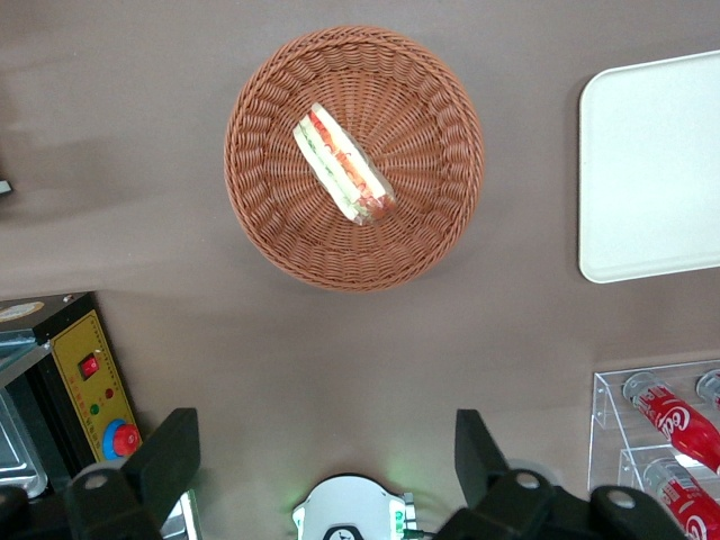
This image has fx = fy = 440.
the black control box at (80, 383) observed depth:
554 millimeters
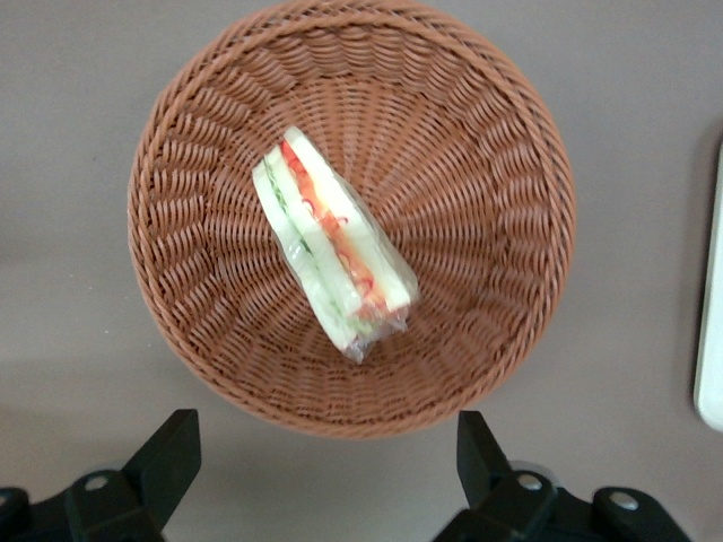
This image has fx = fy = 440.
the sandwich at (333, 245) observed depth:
243 millimeters
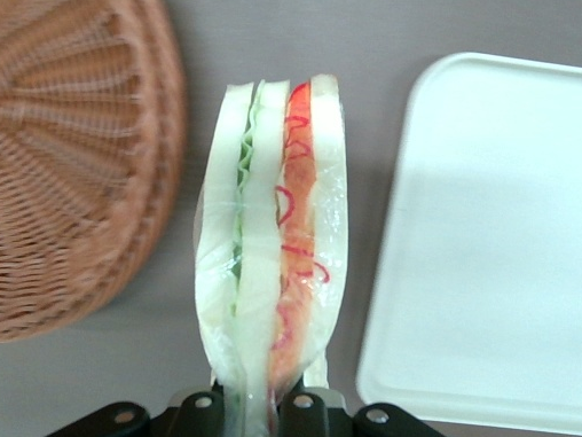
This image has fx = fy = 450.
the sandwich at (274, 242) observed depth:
130 millimeters
